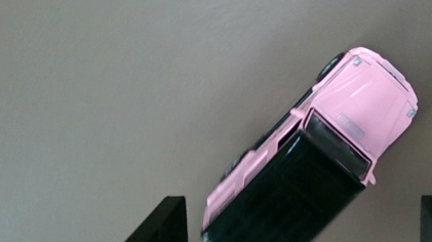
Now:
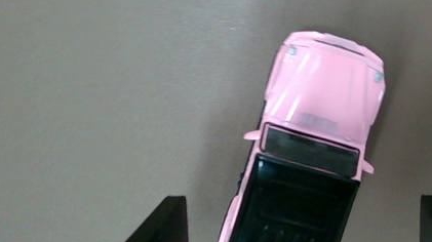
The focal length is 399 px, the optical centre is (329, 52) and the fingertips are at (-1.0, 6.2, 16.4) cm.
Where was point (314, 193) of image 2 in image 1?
[328, 178]
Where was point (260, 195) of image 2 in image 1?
[288, 161]
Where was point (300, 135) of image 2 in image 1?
[333, 130]
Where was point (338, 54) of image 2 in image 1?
[389, 81]
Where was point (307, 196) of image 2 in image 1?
[321, 178]
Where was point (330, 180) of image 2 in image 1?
[344, 175]
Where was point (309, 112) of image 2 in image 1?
[347, 115]
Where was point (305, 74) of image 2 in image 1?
[358, 84]
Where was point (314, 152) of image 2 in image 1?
[338, 147]
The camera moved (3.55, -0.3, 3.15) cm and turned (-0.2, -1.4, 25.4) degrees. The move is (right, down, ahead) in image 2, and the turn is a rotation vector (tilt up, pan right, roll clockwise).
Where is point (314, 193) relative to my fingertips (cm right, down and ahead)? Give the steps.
Same point in image 1: (328, 178)
Lens distortion: small
Without the rotation = (328, 178) rotated by (0.2, 1.4, -25.4) degrees = (391, 163)
Parallax in x = 391 - 314 = 77 px
Pixels from centre = 391 - 329 = 62 px
Depth = (focal length · move right - pixels from centre · move ahead) / parallax = (399 · 3.55 - 62 · 3.15) / 77 = (1416.45 - 195.3) / 77 = 1221.15 / 77 = 15.9 cm
Right of the camera = (x - centre x) · depth / focal length = (314 - 329) · 15.9 / 399 = -0.6 cm
Down from the camera = (y - centre y) · depth / focal length = (193 - 52) · 15.9 / 399 = 5.6 cm
Offset = (right, down, depth) - fingertips = (-0.6, 5.6, 15.9) - (-1.0, 6.2, 16.4) = (0.4, -0.6, -0.5) cm
Between the fingers? yes
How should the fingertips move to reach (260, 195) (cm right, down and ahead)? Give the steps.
Same point in image 1: (288, 161)
Lens distortion: small
Without the rotation = (288, 161) rotated by (0.2, 1.4, -25.4) degrees = (348, 164)
Parallax in x = 348 - 260 = 88 px
Pixels from centre = 348 - 329 = 19 px
Depth = (focal length · move right - pixels from centre · move ahead) / parallax = (399 · 3.55 - 19 · 3.15) / 88 = (1416.45 - 59.85) / 88 = 1356.6 / 88 = 15.4 cm
Right of the camera = (x - centre x) · depth / focal length = (260 - 329) · 15.4 / 399 = -2.7 cm
Down from the camera = (y - centre y) · depth / focal length = (195 - 52) · 15.4 / 399 = 5.5 cm
Offset = (right, down, depth) - fingertips = (-2.7, 5.5, 15.4) - (-1.0, 6.2, 16.4) = (-1.7, -0.7, -1.0) cm
Between the fingers? yes
